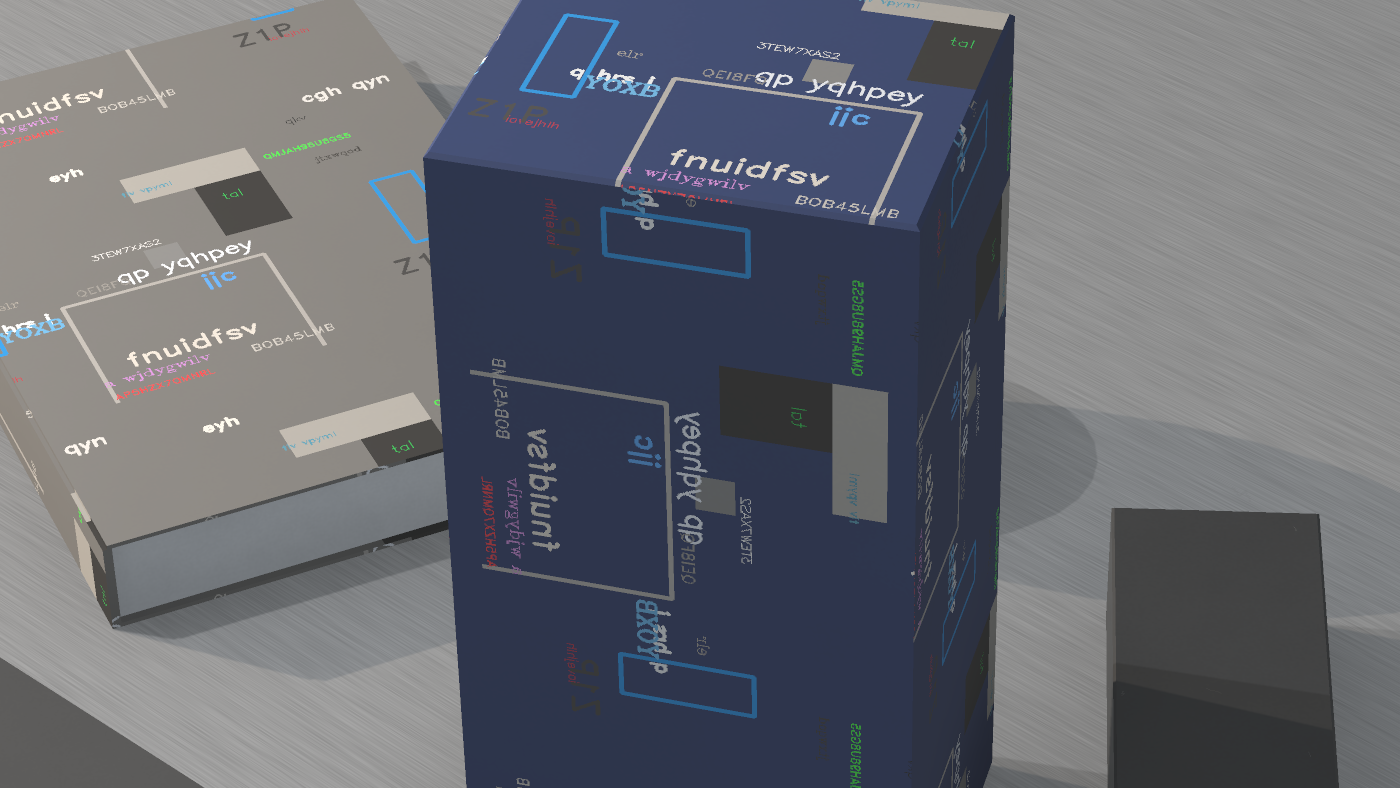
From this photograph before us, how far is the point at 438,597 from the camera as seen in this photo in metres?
0.900

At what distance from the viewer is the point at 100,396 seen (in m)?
0.922

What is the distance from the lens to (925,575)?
29.51 inches

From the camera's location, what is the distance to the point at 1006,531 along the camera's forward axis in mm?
914

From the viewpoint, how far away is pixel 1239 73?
1.058 meters

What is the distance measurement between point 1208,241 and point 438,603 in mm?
217

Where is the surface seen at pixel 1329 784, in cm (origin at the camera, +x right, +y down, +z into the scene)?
(11.9, 7.4, 80.4)

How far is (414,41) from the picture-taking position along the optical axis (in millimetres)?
1077

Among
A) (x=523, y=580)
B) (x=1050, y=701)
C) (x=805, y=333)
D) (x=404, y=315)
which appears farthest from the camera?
(x=404, y=315)

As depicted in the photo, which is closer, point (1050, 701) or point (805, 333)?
point (805, 333)

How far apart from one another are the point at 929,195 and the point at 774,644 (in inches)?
3.87

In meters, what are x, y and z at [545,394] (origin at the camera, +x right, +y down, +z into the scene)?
(-0.027, 0.000, 0.739)

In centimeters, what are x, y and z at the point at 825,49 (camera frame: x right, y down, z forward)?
(2.2, -6.0, 74.0)

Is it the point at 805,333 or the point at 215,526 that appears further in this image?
the point at 215,526

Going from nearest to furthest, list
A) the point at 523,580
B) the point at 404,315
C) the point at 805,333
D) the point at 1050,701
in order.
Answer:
the point at 805,333 → the point at 523,580 → the point at 1050,701 → the point at 404,315

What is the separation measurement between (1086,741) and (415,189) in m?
0.224

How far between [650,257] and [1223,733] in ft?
0.568

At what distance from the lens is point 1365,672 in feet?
2.871

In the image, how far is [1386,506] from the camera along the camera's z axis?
0.919m

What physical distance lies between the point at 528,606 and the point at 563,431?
0.139 feet

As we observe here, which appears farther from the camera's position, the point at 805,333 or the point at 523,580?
the point at 523,580

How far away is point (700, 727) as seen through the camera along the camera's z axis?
30.53 inches

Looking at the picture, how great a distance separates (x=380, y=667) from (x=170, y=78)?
204mm
